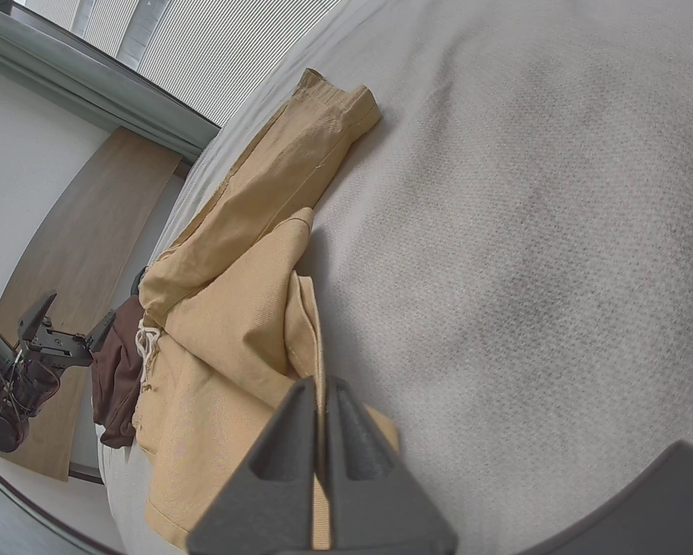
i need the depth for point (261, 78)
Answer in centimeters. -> Approx. 92.7 cm.
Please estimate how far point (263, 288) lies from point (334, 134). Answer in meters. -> Approx. 0.102 m.
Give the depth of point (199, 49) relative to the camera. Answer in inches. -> Approx. 29.4 in.
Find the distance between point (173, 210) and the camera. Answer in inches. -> Approx. 37.5 in.
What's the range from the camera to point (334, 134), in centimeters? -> Approx. 14.5 cm.
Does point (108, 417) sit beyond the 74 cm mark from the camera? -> No.
